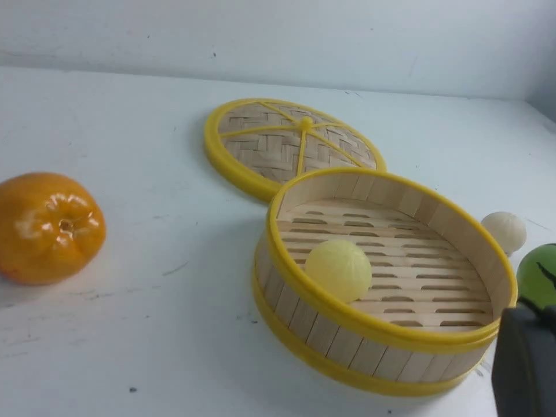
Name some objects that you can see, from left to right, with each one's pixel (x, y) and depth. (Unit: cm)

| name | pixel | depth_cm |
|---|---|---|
| woven bamboo steamer lid | [259, 145] | 57.5 |
| pale yellow round food | [341, 268] | 40.2 |
| round bamboo steamer basket | [436, 299] | 44.9 |
| small white ball | [508, 230] | 57.9 |

